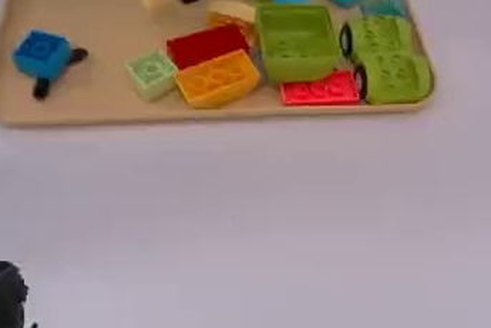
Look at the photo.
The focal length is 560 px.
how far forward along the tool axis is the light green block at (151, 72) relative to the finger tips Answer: Roughly 0.337 m.
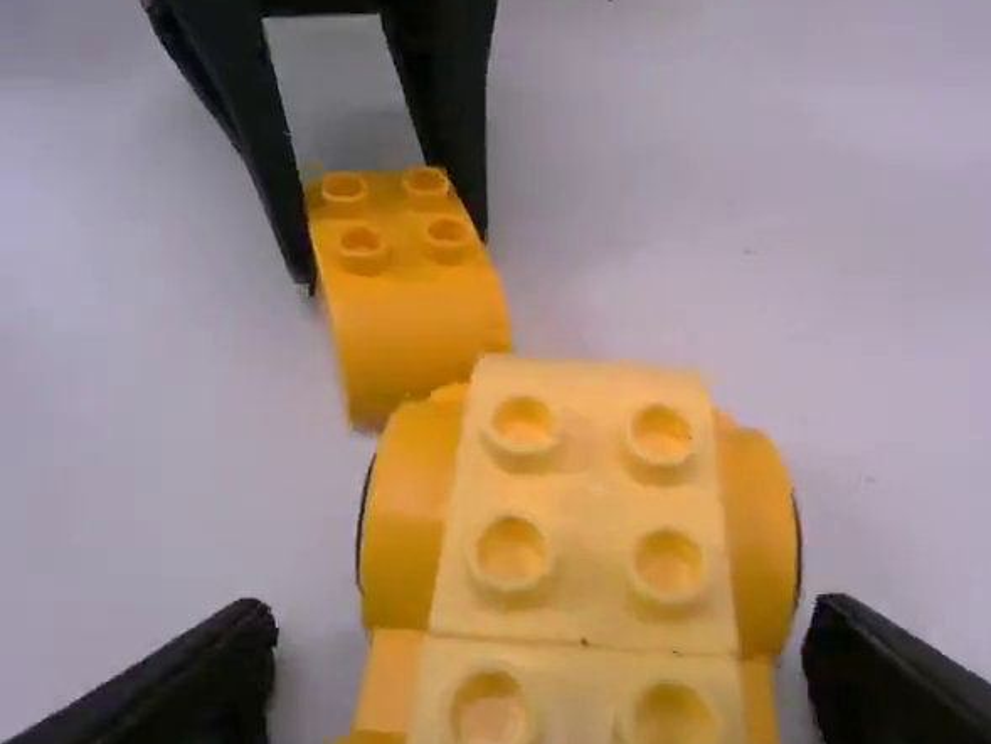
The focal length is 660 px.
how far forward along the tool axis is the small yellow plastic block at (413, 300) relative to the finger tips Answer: Roughly 0.045 m.
